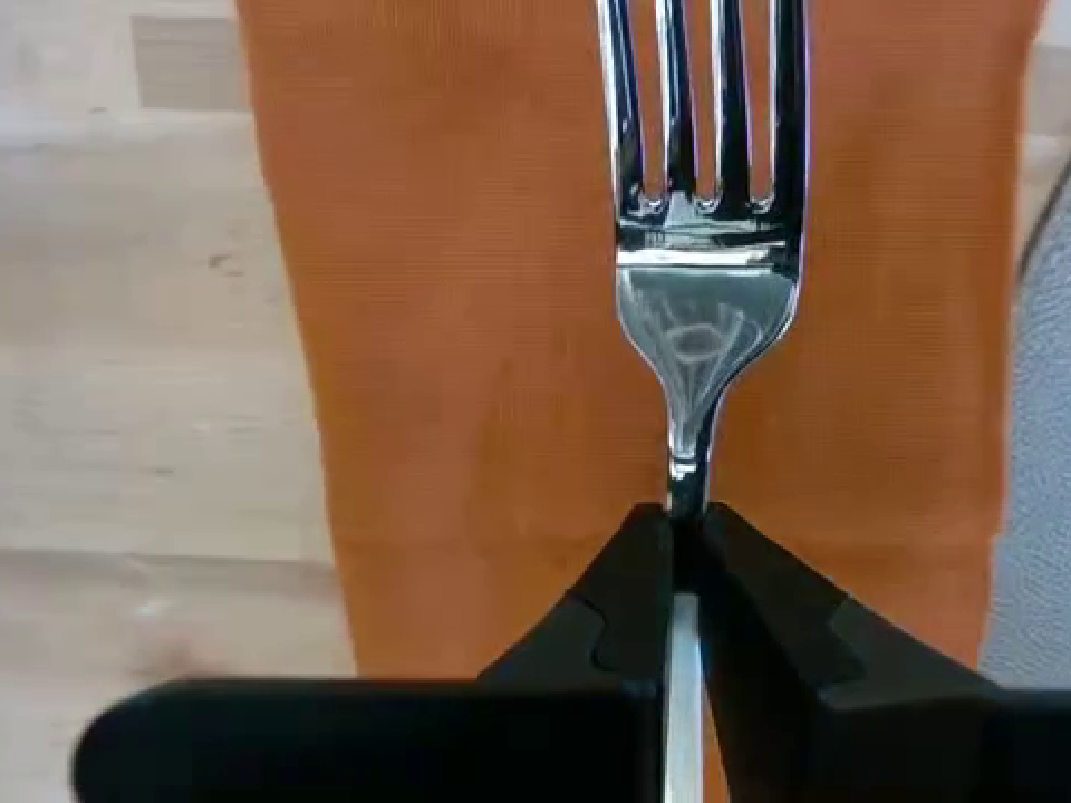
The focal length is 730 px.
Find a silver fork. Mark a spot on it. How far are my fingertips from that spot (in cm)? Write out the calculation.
Where the fingertips would meet: at (657, 535), depth ≈ 11.0 cm
Silver fork: at (706, 248), depth ≈ 9.9 cm
Ahead = object depth - fingertip depth = 9.9 - 11.0 = -1.1 cm
Right of the fingertips ≈ 0.6 cm
Down from the fingertips ≈ -4.1 cm
Total distance = √(ahead² + right² + down²) = √((-1.1)² + 0.6² + (-4.1)²) = 4.3 cm
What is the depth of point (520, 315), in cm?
11.9
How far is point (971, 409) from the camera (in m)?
0.122
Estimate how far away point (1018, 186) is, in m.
0.125
